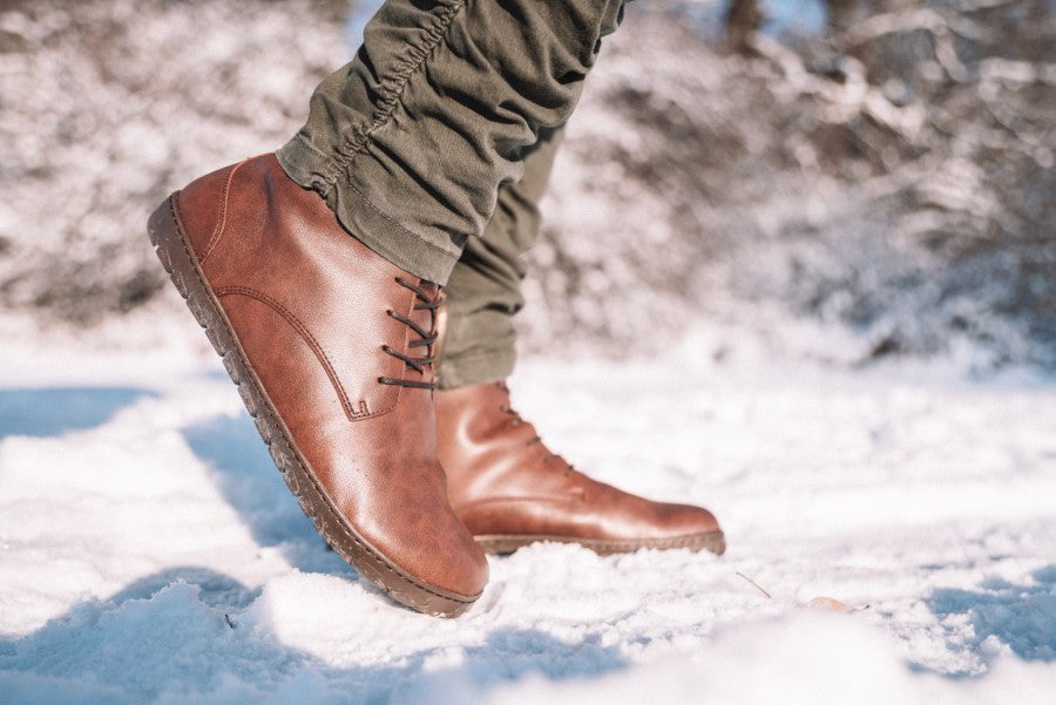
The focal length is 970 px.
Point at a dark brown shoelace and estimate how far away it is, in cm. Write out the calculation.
Pixel: (419, 343)
Opposite edges: (408, 386), (420, 287)
Size in the image = √((420 - 408)² + (386 - 287)²) = 100 px
True size ≈ 5.9 cm
Distance = focal length · true size / size in the image = 970 · 5.9 / 100 = 57.2 cm
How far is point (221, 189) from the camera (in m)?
0.585
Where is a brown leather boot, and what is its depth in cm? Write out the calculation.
Pixel: (329, 373)
Opposite edges: (220, 173), (459, 612)
Size in the image = √((459 - 220)² + (612 - 173)²) = 500 px
True size ≈ 28.7 cm
Distance = focal length · true size / size in the image = 970 · 28.7 / 500 = 55.7 cm
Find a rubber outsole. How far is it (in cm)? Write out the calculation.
Pixel: (277, 429)
Opposite edges: (147, 225), (439, 616)
Size in the image = √((439 - 147)² + (616 - 225)²) = 488 px
True size ≈ 27.1 cm
Distance = focal length · true size / size in the image = 970 · 27.1 / 488 = 53.9 cm
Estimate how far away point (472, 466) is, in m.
0.647
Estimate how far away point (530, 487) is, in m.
0.656
